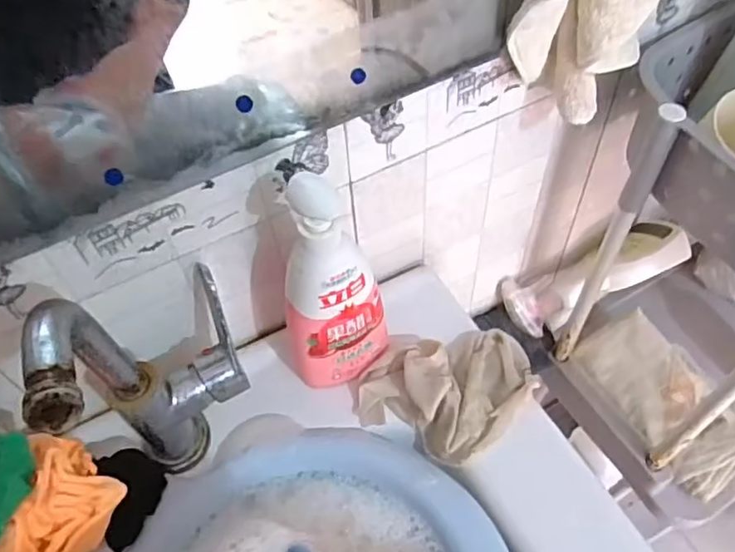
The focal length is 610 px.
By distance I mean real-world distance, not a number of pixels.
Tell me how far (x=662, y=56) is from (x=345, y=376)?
406 mm

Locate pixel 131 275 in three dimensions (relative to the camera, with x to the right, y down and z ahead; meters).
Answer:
(-0.175, 0.000, 0.454)

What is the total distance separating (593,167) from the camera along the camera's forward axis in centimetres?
68.2

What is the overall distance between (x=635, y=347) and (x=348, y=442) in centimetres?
47.3

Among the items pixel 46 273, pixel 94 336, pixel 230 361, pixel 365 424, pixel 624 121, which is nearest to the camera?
pixel 94 336

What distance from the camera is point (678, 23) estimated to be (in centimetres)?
56.9

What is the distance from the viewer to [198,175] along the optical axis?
41.5 cm

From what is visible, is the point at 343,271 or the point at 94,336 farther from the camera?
the point at 343,271

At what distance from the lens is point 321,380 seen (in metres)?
0.536

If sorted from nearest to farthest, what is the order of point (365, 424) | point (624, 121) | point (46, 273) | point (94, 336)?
point (94, 336) → point (46, 273) → point (365, 424) → point (624, 121)

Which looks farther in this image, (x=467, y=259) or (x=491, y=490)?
(x=467, y=259)

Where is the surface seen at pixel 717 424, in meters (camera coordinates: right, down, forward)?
(0.434, 0.184, 0.747)

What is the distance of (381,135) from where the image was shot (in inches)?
18.87

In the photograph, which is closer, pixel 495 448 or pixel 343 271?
pixel 343 271

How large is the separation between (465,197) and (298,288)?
0.753ft

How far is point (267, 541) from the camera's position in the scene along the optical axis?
0.356 metres

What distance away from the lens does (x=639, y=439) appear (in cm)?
75.0

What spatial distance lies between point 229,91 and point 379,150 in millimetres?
144

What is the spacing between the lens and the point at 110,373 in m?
0.408

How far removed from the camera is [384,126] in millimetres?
475

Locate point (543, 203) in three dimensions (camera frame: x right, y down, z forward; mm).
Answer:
(200, -83, 687)

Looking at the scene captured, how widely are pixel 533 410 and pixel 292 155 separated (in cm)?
28.8

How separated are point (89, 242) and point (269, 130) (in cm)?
14.4
